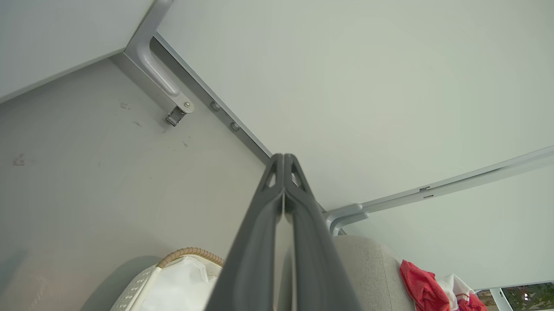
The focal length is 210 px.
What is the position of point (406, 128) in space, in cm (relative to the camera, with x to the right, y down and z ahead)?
(39.5, -6.1, 64.1)

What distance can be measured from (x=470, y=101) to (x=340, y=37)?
0.397 metres

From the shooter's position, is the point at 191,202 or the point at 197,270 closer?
the point at 197,270

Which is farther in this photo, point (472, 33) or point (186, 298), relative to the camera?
point (472, 33)

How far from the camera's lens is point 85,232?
0.372 m

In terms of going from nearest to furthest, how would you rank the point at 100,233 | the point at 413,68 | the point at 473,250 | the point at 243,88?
the point at 100,233 < the point at 413,68 < the point at 243,88 < the point at 473,250

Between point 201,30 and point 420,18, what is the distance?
538 mm

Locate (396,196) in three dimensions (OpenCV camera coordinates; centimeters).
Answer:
(47.9, 19.8, 84.1)

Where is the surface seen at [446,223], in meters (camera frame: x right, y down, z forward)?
(0.725, 0.329, 0.880)

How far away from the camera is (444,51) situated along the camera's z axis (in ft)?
1.604

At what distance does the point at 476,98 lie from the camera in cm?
54.2

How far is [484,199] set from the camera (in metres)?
0.760

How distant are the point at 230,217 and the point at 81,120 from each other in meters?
0.442

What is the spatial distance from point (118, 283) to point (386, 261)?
640 millimetres

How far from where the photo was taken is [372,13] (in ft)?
1.550

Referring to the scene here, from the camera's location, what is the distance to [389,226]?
0.963 metres

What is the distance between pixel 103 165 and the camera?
437mm

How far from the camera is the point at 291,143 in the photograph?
75.8cm

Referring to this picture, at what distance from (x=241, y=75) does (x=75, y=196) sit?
1.592ft

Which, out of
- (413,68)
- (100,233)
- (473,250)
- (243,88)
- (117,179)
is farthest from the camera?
(473,250)

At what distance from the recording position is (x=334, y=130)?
2.274ft

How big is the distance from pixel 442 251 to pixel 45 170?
147.2cm

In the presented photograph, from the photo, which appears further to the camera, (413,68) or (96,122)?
(413,68)
